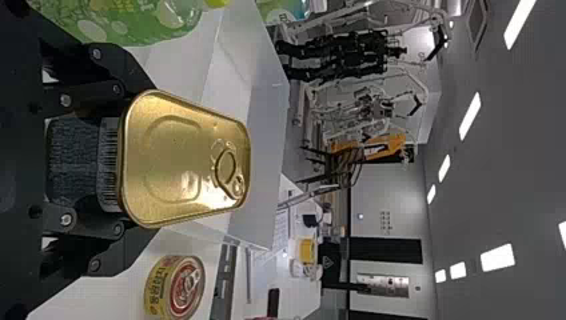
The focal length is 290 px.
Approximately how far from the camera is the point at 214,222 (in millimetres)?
446

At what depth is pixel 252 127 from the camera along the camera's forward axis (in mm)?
558
